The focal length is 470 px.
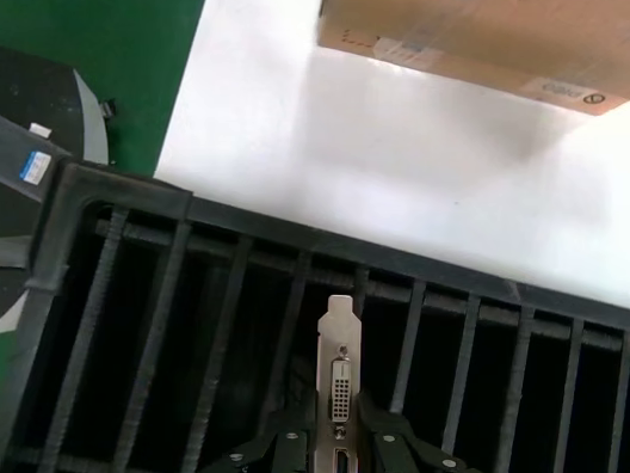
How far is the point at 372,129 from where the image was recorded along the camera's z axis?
17.25 inches

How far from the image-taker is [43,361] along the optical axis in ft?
0.82

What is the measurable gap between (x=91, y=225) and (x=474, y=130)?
0.35 m

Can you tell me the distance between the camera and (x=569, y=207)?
0.47 meters

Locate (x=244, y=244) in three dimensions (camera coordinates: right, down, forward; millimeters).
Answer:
(-42, 5, 280)

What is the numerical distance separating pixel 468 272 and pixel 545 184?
216mm

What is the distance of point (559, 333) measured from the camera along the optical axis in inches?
12.64

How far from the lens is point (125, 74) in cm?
106.7

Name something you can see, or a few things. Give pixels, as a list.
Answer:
- bracket [340,378]

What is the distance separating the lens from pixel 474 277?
0.31m

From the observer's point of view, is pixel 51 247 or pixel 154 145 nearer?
pixel 51 247

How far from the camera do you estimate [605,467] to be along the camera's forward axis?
0.32 metres

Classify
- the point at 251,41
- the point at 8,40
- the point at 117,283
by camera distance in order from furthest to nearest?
the point at 8,40, the point at 251,41, the point at 117,283

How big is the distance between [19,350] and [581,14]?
0.42 m

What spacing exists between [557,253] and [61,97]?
823mm

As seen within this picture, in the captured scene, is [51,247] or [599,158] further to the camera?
[599,158]

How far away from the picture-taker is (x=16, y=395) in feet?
0.78

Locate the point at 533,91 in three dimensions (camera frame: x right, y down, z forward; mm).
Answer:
(212, -141, 451)
